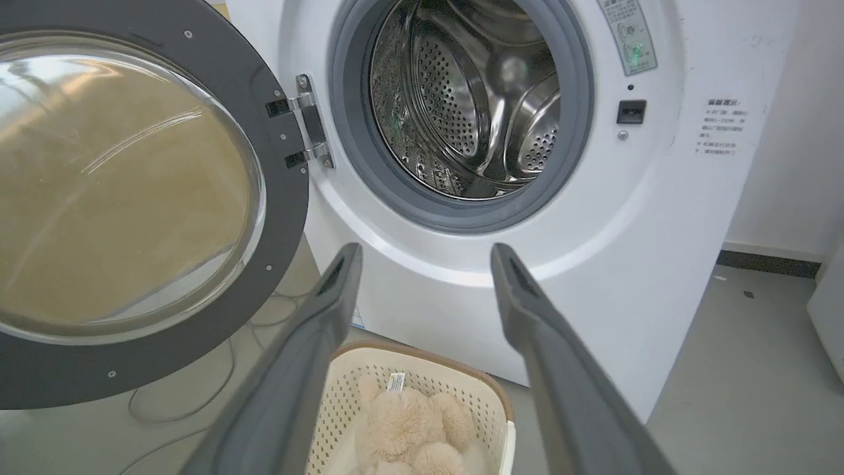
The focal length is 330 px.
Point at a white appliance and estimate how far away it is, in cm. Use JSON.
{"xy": [614, 221], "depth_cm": 35.6}
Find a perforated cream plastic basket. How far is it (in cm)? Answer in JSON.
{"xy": [435, 375], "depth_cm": 50.1}
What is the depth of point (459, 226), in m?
0.47
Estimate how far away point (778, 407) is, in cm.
48.7
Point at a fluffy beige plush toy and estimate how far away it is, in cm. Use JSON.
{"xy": [414, 431], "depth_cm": 43.6}
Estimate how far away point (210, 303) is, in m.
0.46
